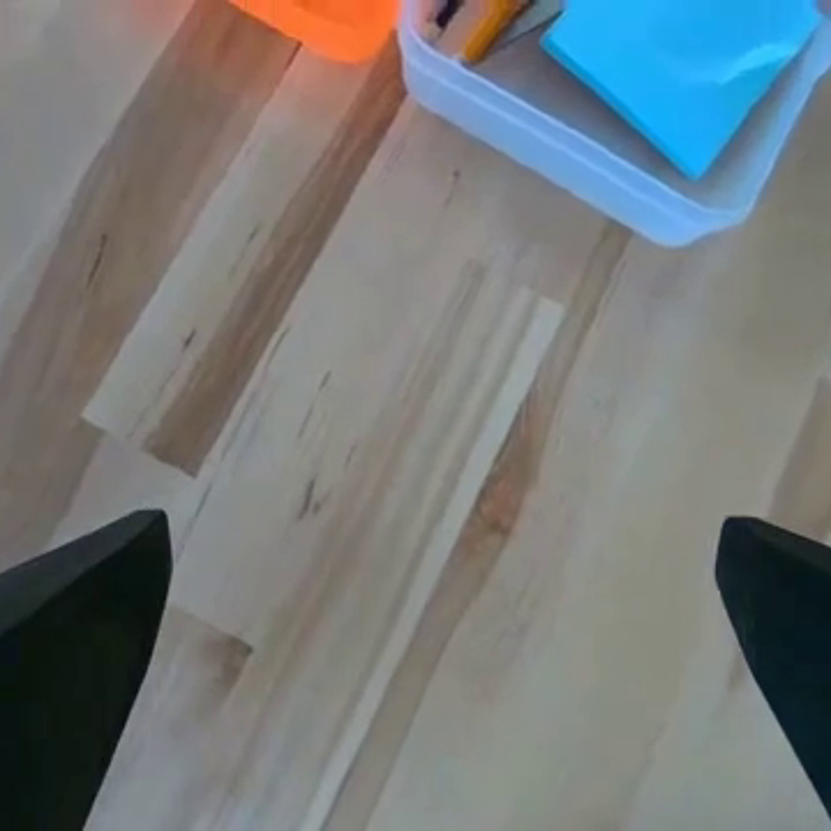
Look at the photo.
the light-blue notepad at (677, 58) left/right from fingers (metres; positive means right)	0.09
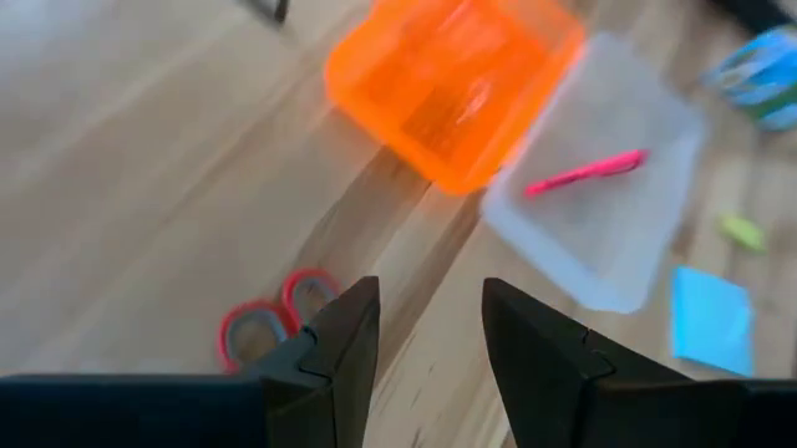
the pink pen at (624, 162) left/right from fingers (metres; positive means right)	0.18
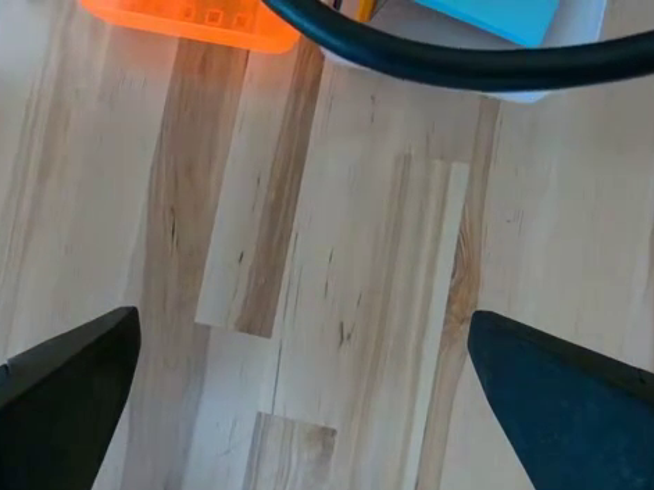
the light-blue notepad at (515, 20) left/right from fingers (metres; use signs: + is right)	0.11
